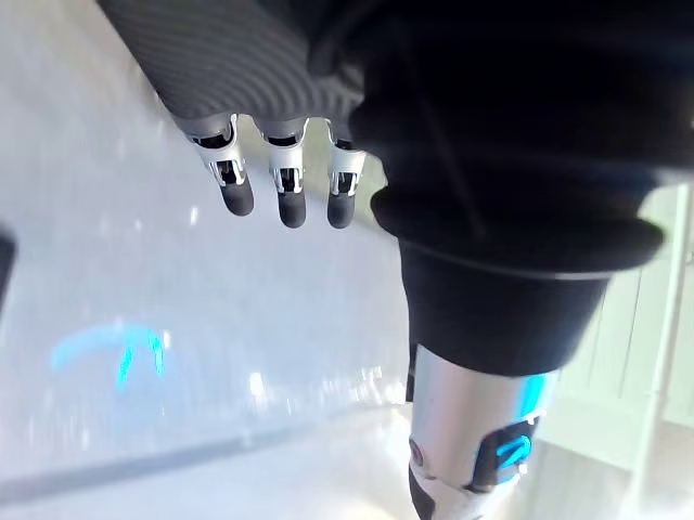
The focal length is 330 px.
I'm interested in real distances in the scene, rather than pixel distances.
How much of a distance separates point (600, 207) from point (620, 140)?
0.010 metres

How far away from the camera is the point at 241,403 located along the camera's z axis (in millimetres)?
173

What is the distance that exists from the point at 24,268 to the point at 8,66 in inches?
2.47

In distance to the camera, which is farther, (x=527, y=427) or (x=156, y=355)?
(x=156, y=355)

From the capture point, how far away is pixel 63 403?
11.6cm

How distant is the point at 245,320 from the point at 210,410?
0.044 metres

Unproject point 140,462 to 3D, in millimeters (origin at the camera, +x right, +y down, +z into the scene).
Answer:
(-90, 80, 137)

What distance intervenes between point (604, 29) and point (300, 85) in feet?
0.166

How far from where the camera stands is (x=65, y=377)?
116 millimetres

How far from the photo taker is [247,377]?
17.5 cm

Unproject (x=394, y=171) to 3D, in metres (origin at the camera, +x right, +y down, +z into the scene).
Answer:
(0.007, -0.019, 0.062)

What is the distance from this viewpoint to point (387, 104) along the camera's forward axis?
0.056 meters

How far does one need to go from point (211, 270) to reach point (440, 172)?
130 mm

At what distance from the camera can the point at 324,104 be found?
7.1 centimetres

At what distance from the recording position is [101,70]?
4.63 inches

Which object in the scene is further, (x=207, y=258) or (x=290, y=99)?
(x=207, y=258)

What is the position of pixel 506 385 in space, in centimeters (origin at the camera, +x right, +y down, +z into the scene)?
(3.0, 2.3, 6.6)

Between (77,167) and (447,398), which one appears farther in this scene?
(77,167)

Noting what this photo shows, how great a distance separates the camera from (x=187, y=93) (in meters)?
0.073

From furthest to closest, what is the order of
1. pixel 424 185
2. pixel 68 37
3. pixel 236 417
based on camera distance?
pixel 236 417
pixel 68 37
pixel 424 185

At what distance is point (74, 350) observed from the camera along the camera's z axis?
11.8 cm

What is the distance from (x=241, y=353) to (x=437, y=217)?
0.480 ft

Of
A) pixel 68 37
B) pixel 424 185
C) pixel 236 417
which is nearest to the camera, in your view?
pixel 424 185
